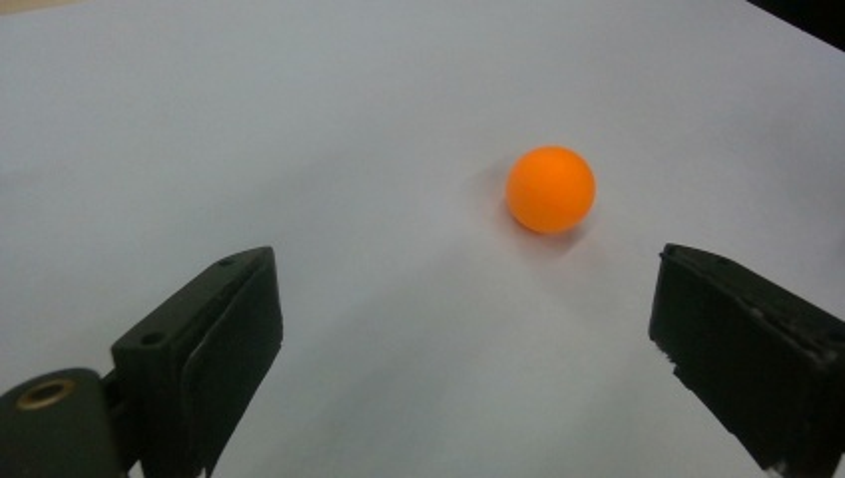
I'm about to grab the loose ball. How wide is it? In cm, please. A rough figure will do. Digits only. 4
Find the depth of the loose ball. In cm, please. A rough figure will do. Digits only. 18
